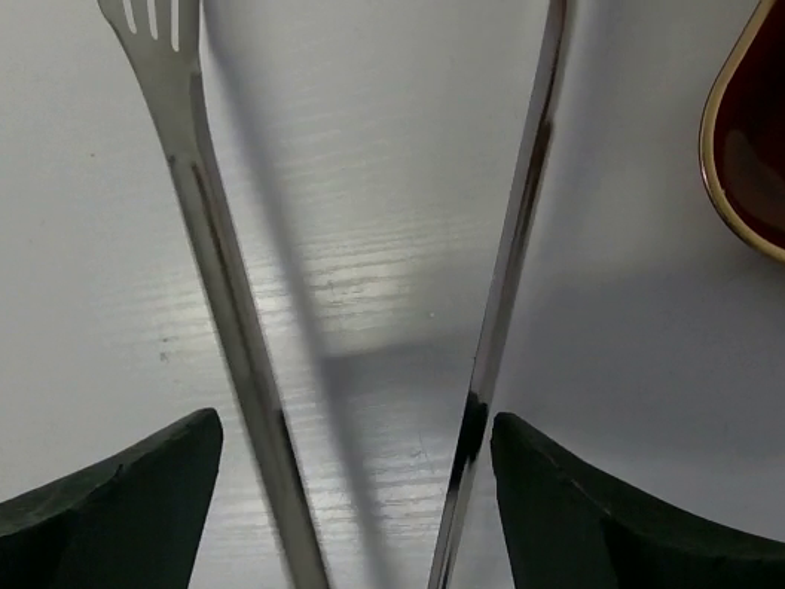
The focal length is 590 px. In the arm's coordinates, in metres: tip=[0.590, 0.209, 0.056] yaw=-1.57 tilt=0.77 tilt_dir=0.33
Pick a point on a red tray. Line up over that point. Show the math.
Red tray: at (779, 149)
Going straight down, the gripper lands at: (384, 402)
Gap right in the image: about 0.094 m
Gap up in the image: about 0.067 m
Image right, in the arm's axes = (cos(yaw), sin(yaw)) = (cos(-1.57), sin(-1.57)) = (0.001, -1.000)
Image up, in the arm's axes = (-sin(yaw), cos(yaw)) = (1.000, 0.001)
Move = gap right * image right + gap up * image up = 0.094 * (0.001, -1.000) + 0.067 * (1.000, 0.001) = (0.067, -0.094) m
Goal = tip + move = (0.590, 0.209) + (0.067, -0.094) = (0.657, 0.115) m
Distance to move = sqrt(0.067^2 + (-0.094)^2) = 0.115 m
Lined up before moving (within 0.02 m)? 0.115 >= 0.02, so no
